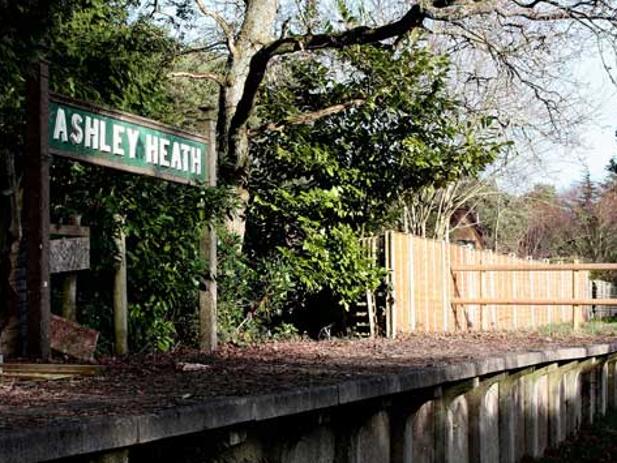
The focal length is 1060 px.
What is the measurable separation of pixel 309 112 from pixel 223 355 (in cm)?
613

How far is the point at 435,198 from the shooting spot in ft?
96.4

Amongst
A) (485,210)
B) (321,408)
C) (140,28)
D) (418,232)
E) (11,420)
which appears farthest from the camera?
(485,210)

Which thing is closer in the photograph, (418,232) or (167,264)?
(167,264)

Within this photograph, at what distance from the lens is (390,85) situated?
14681mm

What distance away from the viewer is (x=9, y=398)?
5055 mm

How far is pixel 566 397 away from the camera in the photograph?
44.1 feet

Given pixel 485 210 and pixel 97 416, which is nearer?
pixel 97 416

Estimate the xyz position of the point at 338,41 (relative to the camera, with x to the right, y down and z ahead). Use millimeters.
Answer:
(348, -2214, 12302)

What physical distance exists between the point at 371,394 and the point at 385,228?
9138 millimetres

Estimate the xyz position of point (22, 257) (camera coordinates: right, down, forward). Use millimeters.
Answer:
(-2085, 190, 7648)

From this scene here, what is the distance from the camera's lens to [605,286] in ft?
138

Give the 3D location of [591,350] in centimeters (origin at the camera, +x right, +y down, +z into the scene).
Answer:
(351, 147, 1322)

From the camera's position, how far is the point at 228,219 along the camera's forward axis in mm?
11501

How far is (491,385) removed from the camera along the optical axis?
1020 centimetres

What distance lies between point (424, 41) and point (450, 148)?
125 inches

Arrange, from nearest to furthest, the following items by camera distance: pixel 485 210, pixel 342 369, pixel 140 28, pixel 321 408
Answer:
1. pixel 321 408
2. pixel 342 369
3. pixel 140 28
4. pixel 485 210

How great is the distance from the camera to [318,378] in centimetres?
685

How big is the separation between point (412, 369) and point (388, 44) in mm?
8283

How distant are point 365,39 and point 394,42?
8.98 ft

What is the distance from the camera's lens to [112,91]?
36.9 feet

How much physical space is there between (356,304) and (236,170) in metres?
2.85

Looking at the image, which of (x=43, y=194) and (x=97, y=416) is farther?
(x=43, y=194)
